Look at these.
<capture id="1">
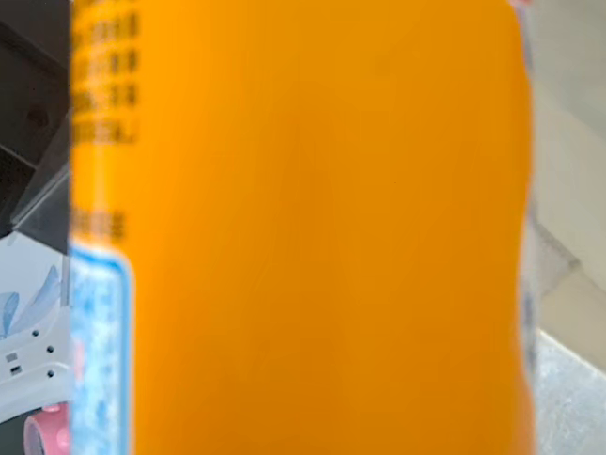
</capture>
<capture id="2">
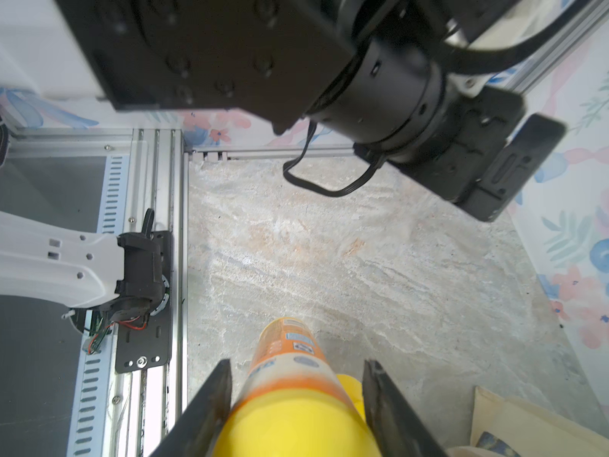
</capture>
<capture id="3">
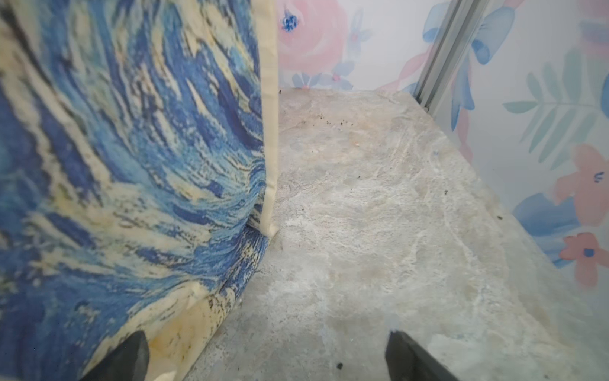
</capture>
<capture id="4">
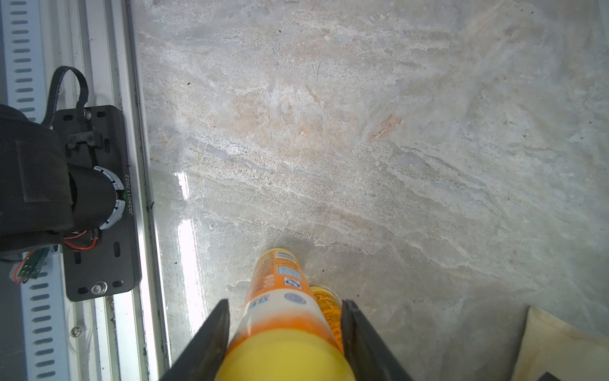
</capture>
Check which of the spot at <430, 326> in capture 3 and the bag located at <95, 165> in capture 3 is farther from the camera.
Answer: the spot at <430, 326> in capture 3
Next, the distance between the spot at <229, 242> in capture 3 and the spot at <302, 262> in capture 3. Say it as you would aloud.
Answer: eight centimetres
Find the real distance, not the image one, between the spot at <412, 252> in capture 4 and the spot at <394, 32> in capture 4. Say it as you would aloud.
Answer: twenty-nine centimetres
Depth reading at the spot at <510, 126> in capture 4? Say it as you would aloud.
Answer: thirty-one centimetres
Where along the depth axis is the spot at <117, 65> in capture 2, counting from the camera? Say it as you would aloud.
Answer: seven centimetres
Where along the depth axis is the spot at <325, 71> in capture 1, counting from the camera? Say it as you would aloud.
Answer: six centimetres
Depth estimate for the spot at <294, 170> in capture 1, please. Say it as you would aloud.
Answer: six centimetres
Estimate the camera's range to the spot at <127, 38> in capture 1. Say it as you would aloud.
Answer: six centimetres
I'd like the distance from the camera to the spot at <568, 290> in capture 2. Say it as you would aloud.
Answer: fifty-two centimetres
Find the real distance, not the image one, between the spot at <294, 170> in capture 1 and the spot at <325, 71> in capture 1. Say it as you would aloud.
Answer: one centimetre
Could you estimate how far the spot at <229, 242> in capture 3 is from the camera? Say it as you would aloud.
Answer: fifteen centimetres
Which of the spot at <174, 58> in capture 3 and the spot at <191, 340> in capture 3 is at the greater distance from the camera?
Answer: the spot at <191, 340> in capture 3
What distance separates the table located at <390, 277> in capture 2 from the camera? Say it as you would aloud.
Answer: forty-nine centimetres
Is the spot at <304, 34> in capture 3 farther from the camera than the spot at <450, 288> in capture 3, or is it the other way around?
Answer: the spot at <304, 34> in capture 3
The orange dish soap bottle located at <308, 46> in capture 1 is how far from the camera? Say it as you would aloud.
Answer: six centimetres
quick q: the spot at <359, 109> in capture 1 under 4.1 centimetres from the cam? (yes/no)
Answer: no
